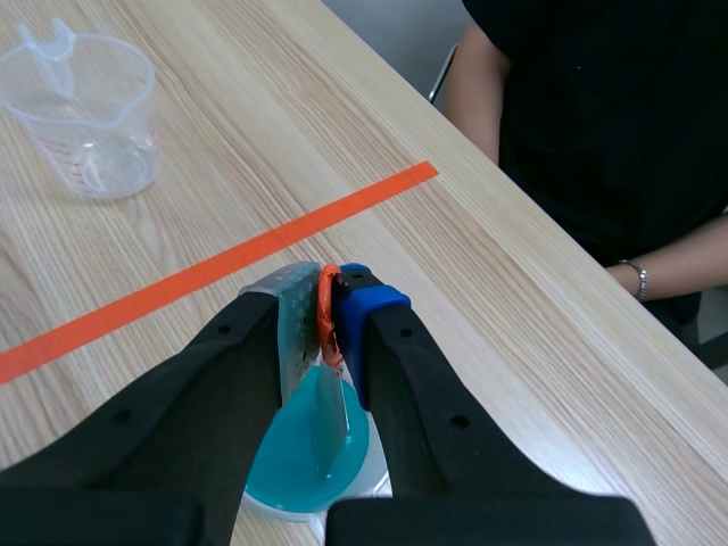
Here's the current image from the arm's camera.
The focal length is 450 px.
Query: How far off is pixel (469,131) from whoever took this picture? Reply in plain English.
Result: The range from the camera to pixel (469,131) is 60.7 centimeters.
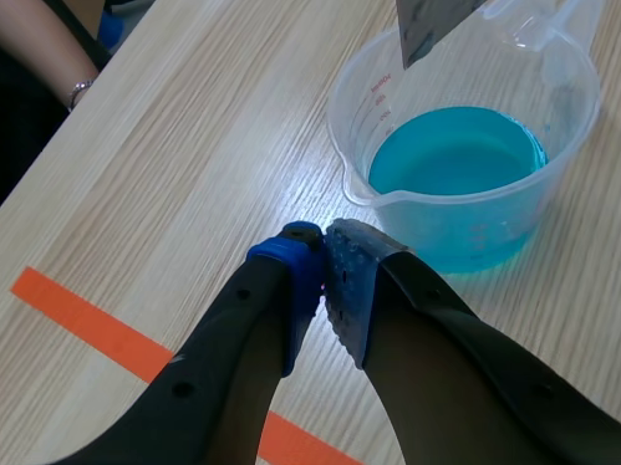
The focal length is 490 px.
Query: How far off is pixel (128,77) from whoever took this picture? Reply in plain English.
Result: The range from the camera to pixel (128,77) is 37.8 centimeters.
